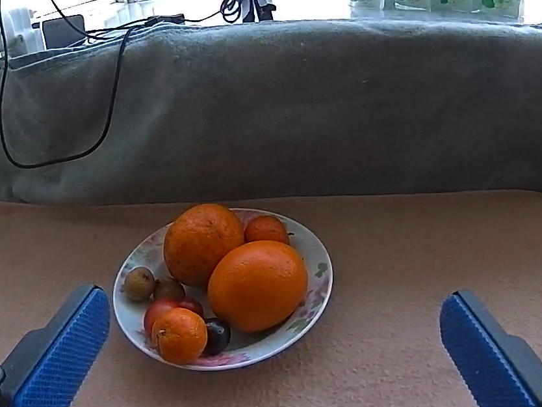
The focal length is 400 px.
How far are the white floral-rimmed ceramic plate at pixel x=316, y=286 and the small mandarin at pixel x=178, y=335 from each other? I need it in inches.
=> approximately 4.6 in
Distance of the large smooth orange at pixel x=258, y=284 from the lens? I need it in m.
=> approximately 0.266 m
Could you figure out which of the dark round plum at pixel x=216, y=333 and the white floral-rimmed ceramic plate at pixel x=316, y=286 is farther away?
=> the white floral-rimmed ceramic plate
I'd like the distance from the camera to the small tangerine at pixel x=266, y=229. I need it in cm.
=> approximately 33.0 cm
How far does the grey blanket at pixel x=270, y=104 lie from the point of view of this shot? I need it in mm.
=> approximately 359 mm
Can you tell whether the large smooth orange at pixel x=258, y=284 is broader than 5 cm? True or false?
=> true
